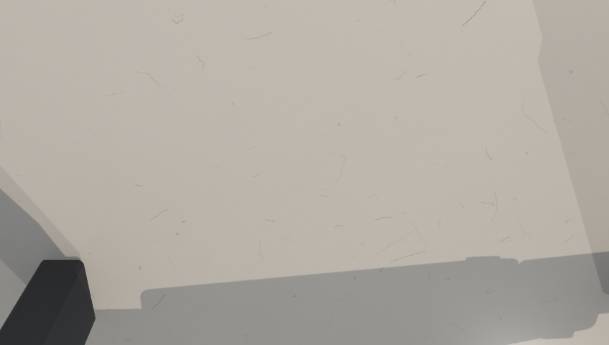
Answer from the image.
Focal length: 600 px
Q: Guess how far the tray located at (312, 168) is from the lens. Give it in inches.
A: 3.4 in
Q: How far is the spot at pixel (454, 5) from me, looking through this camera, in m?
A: 0.075 m
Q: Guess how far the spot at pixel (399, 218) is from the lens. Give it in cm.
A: 9.1 cm
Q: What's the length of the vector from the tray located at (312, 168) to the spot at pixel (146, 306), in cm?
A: 3.7 cm
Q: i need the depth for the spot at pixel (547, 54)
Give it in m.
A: 0.079 m
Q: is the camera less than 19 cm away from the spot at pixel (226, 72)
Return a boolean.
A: true
